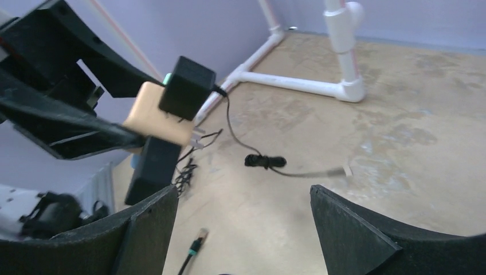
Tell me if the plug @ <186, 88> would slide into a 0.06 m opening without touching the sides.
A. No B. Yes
B
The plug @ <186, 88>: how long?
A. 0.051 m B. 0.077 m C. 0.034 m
A
